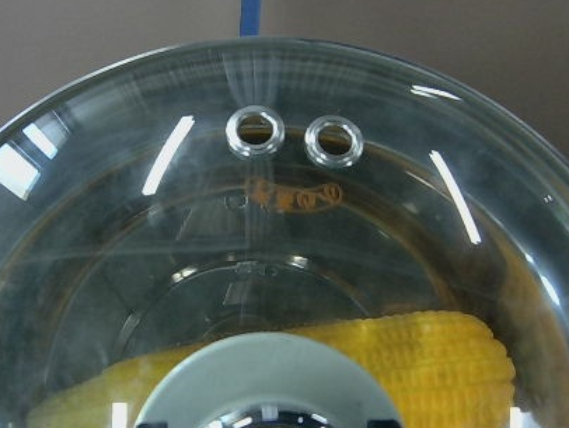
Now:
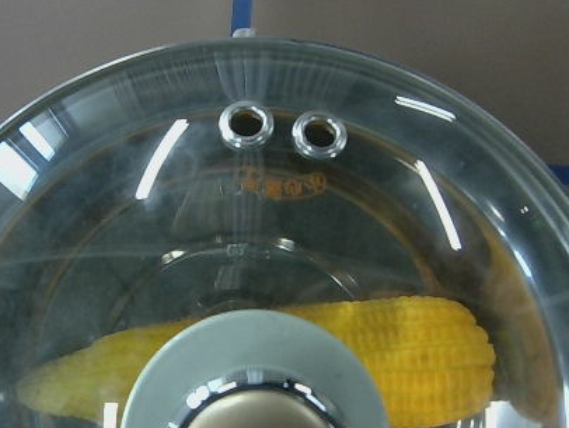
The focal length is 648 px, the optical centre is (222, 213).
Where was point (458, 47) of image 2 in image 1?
[467, 57]
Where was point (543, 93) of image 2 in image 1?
[553, 102]
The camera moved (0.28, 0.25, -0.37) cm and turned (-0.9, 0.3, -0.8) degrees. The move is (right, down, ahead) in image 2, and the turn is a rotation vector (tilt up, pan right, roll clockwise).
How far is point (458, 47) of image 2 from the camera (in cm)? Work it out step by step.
In image 1: (467, 57)
Lens distortion: small
Corrected for the turn = (467, 57) rotated by (0.9, -0.3, 0.8) degrees = (466, 50)
Shift in x = 466 − 458 = 8 px, too small to triangulate
Estimated depth ≈ 34.4 cm
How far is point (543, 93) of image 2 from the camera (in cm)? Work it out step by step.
In image 1: (553, 102)
Lens distortion: small
Corrected for the turn = (553, 102) rotated by (0.9, -0.3, 0.8) degrees = (551, 96)
Shift in x = 551 − 543 = 8 px, too small to triangulate
Estimated depth ≈ 34.1 cm
